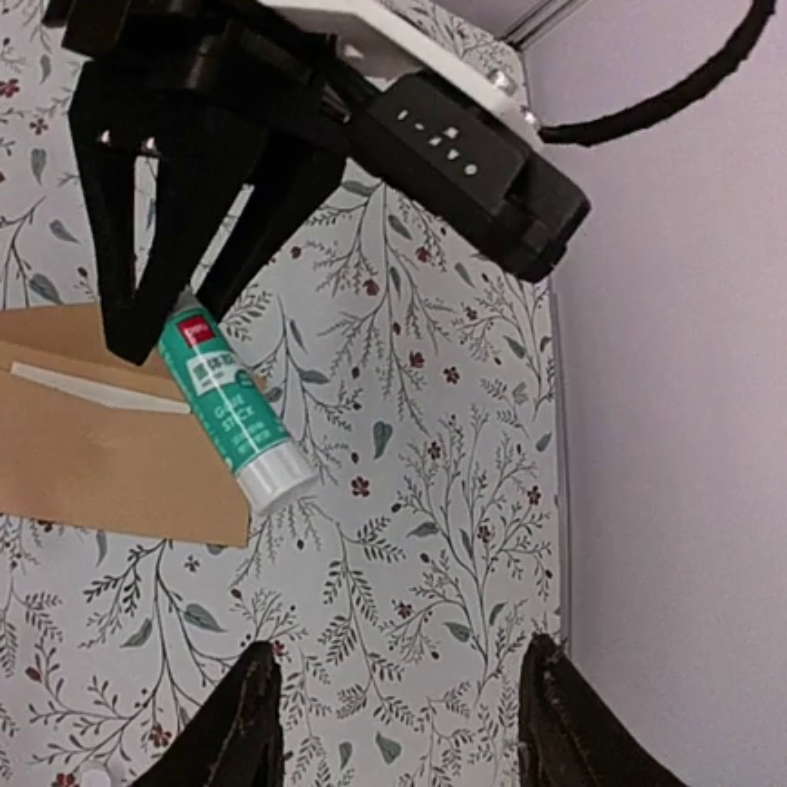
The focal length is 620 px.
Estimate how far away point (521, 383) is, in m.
0.61
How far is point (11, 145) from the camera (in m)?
0.39
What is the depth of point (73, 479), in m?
0.36
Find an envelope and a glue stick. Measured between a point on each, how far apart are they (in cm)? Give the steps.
Envelope: pixel (68, 434), depth ≈ 36.5 cm
Glue stick: pixel (245, 428), depth ≈ 15.5 cm
Offset in the image plane ≈ 17.7 cm
Depth offset = 36.5 − 15.5 = 21.0 cm
Straight-line distance = √(offset in the image plane² + depth offset²) = √(17.7² + 21.0²) = 27.5 cm
